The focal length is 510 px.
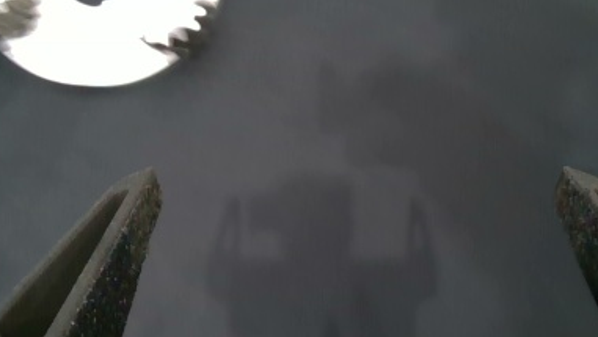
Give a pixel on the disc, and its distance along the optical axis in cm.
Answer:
[83,41], 29.5 cm

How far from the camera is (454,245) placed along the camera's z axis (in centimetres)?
29.3

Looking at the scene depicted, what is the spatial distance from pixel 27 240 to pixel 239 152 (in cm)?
13.6

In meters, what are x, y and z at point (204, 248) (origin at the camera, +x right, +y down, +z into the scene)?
(-0.055, 0.047, 0.298)

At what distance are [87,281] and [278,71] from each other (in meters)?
0.23

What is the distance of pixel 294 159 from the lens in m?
0.30

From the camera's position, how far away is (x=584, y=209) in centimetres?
10.9

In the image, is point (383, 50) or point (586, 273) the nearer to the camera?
point (586, 273)

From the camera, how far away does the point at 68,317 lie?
8.0 cm

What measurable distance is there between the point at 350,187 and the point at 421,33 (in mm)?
97

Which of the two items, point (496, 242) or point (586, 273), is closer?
point (586, 273)

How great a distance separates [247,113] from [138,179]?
183 mm

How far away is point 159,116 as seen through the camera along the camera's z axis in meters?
0.30

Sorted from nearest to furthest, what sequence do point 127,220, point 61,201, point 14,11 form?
point 127,220 → point 14,11 → point 61,201

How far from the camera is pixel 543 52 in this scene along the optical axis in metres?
0.29

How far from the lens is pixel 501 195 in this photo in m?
0.29

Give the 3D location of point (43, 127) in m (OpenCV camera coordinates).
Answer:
(-0.149, -0.023, 0.302)

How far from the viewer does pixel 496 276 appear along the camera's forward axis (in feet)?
0.96
